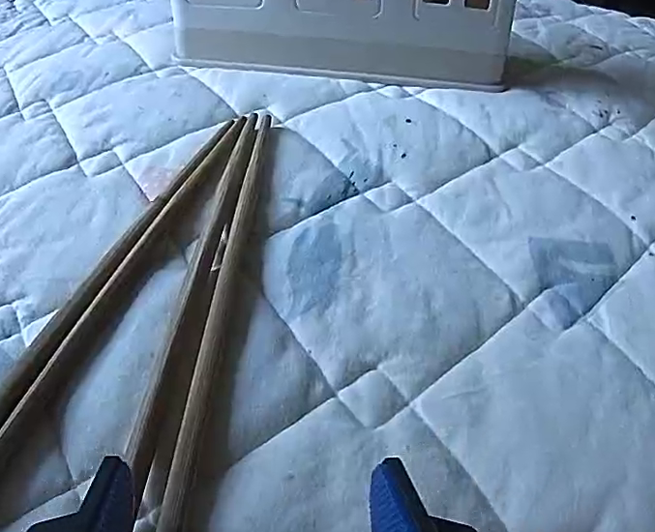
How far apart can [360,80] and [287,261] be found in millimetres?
154

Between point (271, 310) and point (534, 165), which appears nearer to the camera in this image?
point (271, 310)

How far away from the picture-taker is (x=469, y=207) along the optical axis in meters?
0.24

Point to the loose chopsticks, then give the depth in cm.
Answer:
(204, 365), 16.8 cm

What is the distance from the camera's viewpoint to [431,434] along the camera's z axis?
0.16 m

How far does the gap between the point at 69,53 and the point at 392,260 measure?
27.3 cm

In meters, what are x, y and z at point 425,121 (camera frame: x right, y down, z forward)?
(0.049, -0.072, 0.289)

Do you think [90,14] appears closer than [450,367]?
No

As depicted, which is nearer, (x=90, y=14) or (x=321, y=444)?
(x=321, y=444)

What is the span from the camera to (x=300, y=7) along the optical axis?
0.982 ft

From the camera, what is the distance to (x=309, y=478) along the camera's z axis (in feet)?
0.49

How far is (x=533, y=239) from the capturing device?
0.745 ft

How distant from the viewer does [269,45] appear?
317 millimetres

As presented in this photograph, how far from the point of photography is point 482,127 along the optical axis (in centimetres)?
28.9

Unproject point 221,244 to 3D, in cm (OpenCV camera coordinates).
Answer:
(-3.8, -0.8, 21.0)

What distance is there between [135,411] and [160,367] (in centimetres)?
1.5

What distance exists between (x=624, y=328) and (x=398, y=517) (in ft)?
0.45

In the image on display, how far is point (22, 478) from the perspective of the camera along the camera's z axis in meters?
0.14
